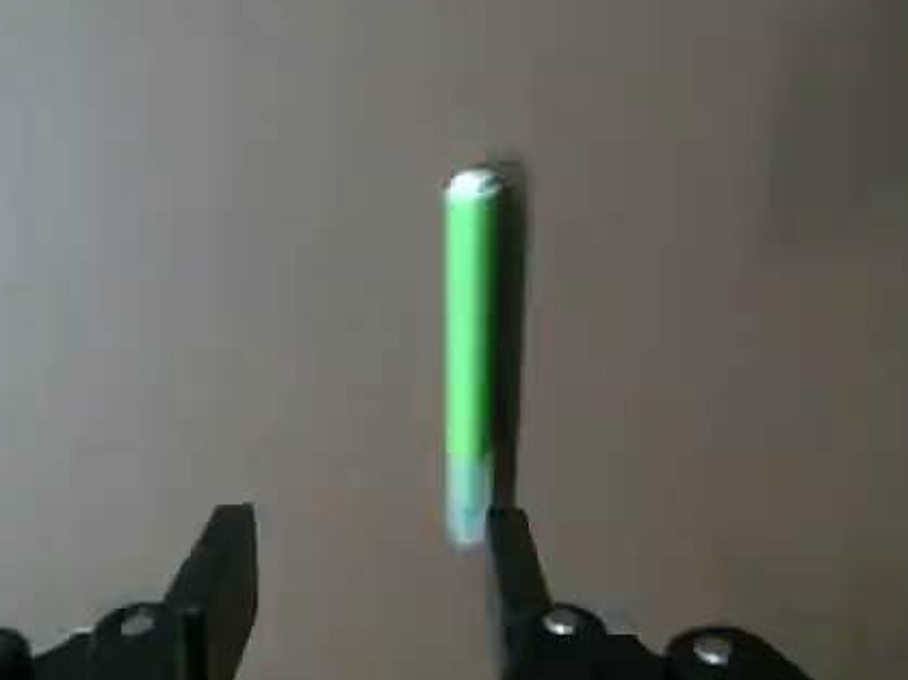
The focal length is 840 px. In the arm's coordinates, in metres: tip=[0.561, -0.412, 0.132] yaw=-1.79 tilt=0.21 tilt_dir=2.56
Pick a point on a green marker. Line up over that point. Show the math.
Green marker: pixel (475, 191)
Where the gripper would land: (421, 301)
Offset right in the image ≈ 0.017 m
Offset up in the image ≈ 0.039 m
Image right, in the arm's axes = (cos(yaw), sin(yaw)) = (cos(-1.79), sin(-1.79)) = (-0.217, -0.976)
Image up, in the arm's axes = (-sin(yaw), cos(yaw)) = (0.976, -0.217)
Move = offset right × image right + offset up × image up = 0.017 × (-0.217, -0.976) + 0.039 × (0.976, -0.217) = (0.034, -0.025) m
Goal = tip + move = (0.561, -0.412) + (0.034, -0.025) = (0.595, -0.437) m
Distance to move = √(0.034² + (-0.025)²) = 0.042 m
Lined up to begin with (within 0.02 m)? 0.042 ≥ 0.02, so no
